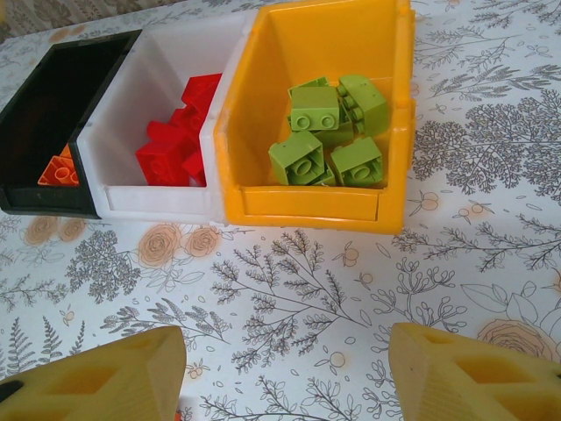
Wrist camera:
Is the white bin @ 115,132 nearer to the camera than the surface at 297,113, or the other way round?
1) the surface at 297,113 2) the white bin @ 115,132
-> 1
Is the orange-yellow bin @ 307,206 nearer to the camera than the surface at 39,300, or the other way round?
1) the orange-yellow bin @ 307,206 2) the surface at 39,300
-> 1
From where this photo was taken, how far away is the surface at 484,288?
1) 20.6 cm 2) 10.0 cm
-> 1
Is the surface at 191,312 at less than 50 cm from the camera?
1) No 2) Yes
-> 2
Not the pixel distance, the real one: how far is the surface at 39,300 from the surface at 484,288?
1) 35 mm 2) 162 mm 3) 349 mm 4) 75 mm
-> 3
